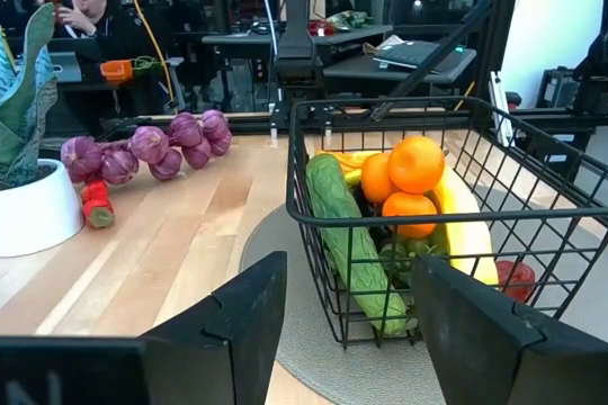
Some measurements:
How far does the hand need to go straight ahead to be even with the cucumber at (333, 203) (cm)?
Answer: 19.1cm
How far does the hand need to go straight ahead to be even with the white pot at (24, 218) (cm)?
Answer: 24.5cm
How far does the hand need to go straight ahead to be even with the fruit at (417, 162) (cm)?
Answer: 18.5cm
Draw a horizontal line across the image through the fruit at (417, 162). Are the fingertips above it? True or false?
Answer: False
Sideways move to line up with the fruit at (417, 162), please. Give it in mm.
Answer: Right: 67mm
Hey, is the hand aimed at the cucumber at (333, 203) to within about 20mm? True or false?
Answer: False
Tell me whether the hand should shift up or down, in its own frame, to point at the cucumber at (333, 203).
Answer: Down
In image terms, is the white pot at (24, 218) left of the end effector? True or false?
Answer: True
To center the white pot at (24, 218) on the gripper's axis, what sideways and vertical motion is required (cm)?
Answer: Left: 31.2cm and down: 8.3cm
